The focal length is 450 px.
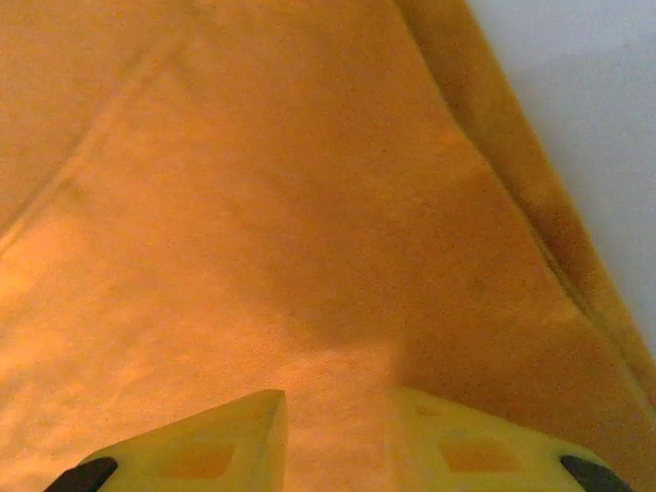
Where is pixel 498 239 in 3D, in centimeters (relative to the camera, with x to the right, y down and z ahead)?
(3.2, -0.1, 8.5)

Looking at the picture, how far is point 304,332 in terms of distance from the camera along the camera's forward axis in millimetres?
110

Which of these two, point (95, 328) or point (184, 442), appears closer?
point (184, 442)

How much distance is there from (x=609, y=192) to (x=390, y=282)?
0.044m

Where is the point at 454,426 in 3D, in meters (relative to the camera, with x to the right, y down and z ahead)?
(0.020, 0.029, 0.072)

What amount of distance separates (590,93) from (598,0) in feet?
0.046

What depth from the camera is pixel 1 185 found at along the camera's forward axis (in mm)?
148

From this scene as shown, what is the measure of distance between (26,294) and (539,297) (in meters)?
0.161

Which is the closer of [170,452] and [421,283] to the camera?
[170,452]

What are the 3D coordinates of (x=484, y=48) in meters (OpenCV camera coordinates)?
(0.027, -0.034, 0.079)

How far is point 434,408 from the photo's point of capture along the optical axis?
79 mm

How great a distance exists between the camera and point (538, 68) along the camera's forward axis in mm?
77

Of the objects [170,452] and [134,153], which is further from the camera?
[134,153]

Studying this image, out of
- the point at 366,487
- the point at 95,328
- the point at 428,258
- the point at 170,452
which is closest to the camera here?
the point at 170,452

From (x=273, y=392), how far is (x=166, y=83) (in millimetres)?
77

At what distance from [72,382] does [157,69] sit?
11.2 cm

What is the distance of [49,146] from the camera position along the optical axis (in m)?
0.134

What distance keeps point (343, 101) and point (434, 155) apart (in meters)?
0.021

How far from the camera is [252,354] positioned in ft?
0.389

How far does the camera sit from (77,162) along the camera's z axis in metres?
0.130

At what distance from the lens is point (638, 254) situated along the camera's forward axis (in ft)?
0.254

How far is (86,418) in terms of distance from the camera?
0.512 ft

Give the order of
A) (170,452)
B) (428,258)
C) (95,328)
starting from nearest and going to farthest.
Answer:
(170,452) → (428,258) → (95,328)
